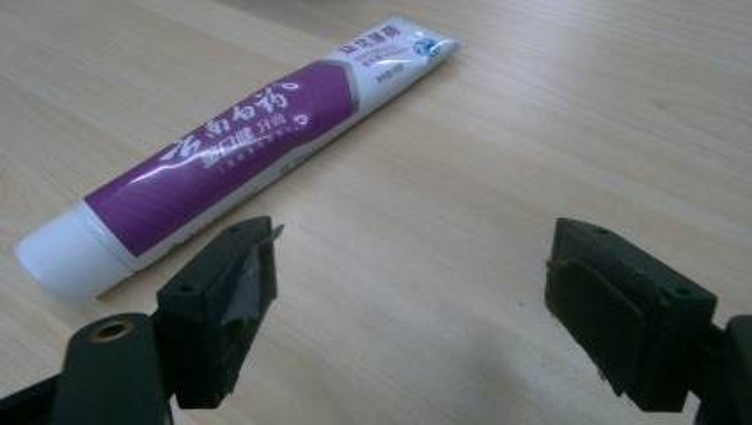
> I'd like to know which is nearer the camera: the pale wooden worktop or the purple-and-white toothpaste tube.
the purple-and-white toothpaste tube
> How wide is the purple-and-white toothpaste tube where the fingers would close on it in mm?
roughly 31 mm
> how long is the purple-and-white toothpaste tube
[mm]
roughly 185 mm
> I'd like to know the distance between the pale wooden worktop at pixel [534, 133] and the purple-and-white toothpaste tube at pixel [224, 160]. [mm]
roughly 134 mm
